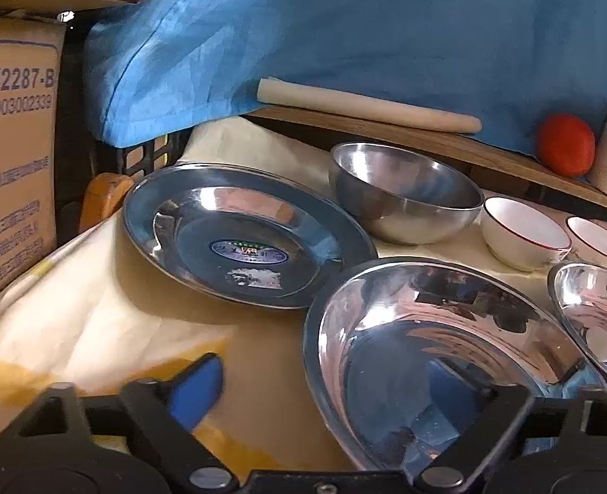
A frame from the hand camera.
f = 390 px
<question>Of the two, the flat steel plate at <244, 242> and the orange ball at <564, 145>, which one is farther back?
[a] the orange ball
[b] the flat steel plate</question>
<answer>a</answer>
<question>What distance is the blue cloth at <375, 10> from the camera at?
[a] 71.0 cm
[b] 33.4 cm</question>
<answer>b</answer>
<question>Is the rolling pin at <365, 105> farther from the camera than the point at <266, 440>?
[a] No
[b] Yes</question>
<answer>b</answer>
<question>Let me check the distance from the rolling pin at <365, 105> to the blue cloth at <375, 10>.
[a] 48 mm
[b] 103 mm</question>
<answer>b</answer>
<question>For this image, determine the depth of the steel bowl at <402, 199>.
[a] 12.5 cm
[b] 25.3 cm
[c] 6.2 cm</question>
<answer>b</answer>
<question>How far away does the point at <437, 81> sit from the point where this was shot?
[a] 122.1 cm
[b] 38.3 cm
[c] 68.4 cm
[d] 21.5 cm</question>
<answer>b</answer>
